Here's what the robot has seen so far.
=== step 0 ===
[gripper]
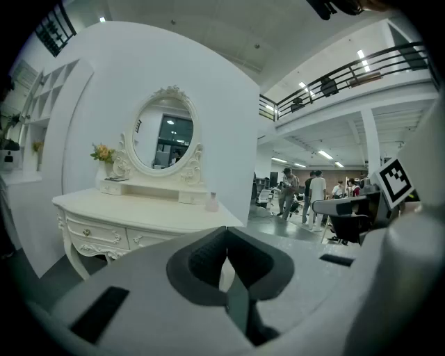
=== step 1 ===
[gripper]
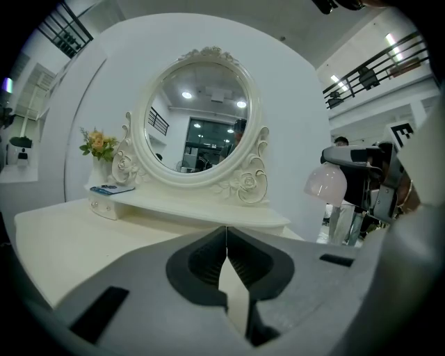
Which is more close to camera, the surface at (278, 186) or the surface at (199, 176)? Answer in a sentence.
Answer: Out of the surface at (278, 186) and the surface at (199, 176), closest to the camera is the surface at (199, 176).
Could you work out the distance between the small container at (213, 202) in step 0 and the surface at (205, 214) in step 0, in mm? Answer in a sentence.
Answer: The Euclidean distance from the small container at (213, 202) in step 0 to the surface at (205, 214) in step 0 measures 85 mm.
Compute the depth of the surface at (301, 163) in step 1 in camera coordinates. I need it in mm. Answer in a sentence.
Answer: The surface at (301, 163) in step 1 has a depth from the camera of 446 mm.
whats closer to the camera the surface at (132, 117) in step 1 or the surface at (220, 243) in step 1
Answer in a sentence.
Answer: Between the surface at (132, 117) in step 1 and the surface at (220, 243) in step 1, the one closer to the camera is the surface at (220, 243) in step 1.
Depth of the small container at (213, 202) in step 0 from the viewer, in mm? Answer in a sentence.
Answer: The depth at the small container at (213, 202) in step 0 is 559 mm.
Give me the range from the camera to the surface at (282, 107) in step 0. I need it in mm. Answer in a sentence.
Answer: The surface at (282, 107) in step 0 has a depth from the camera of 2970 mm.
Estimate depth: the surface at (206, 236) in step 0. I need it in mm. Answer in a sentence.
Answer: The distance between the lens and the surface at (206, 236) in step 0 is 84 mm.
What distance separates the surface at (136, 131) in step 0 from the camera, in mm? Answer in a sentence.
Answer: The distance from the camera to the surface at (136, 131) in step 0 comes out to 615 mm.
